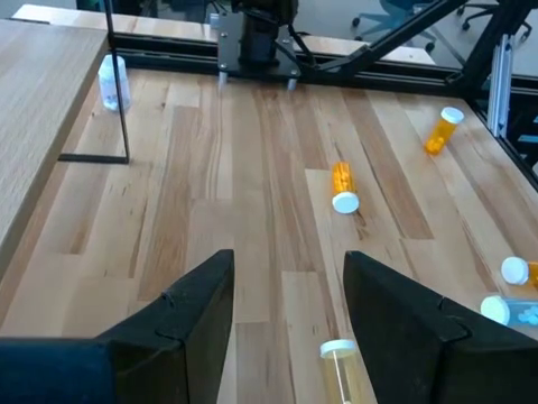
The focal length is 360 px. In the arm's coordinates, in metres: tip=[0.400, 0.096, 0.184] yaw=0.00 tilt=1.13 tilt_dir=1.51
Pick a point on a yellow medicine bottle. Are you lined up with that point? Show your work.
Yellow medicine bottle: pixel (345, 201)
Going straight down, the gripper lands: below the image
Gap right in the image ≈ 0.099 m
Gap up in the image ≈ 0.211 m
Image right, in the arm's axes = (cos(yaw), sin(yaw)) = (cos(0.00), sin(0.00)) = (1.000, 0.000)
Image up, in the arm's axes = (-sin(yaw), cos(yaw)) = (0.000, 1.000)
Move = gap right × image right + gap up × image up = 0.099 × (1.000, 0.000) + 0.211 × (0.000, 1.000) = (0.099, 0.211) m
New position = tip + move = (0.400, 0.096) + (0.099, 0.211) = (0.499, 0.307) m
Distance to move = √(0.099² + 0.211²) = 0.233 m
Lined up (within 0.02 m)? 0.233 ≥ 0.02, so no
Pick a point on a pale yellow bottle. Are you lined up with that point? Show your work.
Pale yellow bottle: pixel (341, 358)
Going straight down, the gripper lands: below the image
Gap right in the image ≈ 0.075 m
Gap up in the image ≈ 0.052 m
Image right, in the arm's axes = (cos(yaw), sin(yaw)) = (cos(0.00), sin(0.00)) = (1.000, 0.000)
Image up, in the arm's axes = (-sin(yaw), cos(yaw)) = (0.000, 1.000)
Move = gap right × image right + gap up × image up = 0.075 × (1.000, 0.000) + 0.052 × (0.000, 1.000) = (0.075, 0.052) m
New position = tip + move = (0.400, 0.096) + (0.075, 0.052) = (0.475, 0.148) m
Distance to move = √(0.075² + 0.052²) = 0.091 m
Lined up (within 0.02 m)? 0.091 ≥ 0.02, so no
